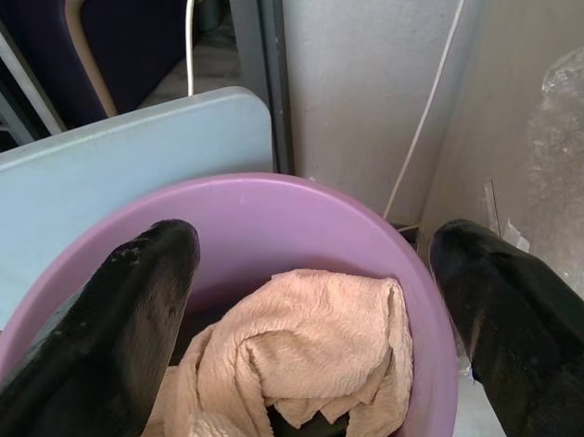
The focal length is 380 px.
For this photo, is the spot at pixel <16, 242> or the spot at pixel <165, 228> closer to the camera?
=> spot at pixel <165, 228>
The spot at pixel <386, 260> or the spot at pixel <481, 379>, farther from camera?
=> spot at pixel <386, 260>
How far is the spot at pixel <336, 224> from me, looking through this camera in inches?
=> 13.8
Can you tell me which is farther away, the spot at pixel <297, 28> or the spot at pixel <337, 242>?
=> spot at pixel <297, 28>
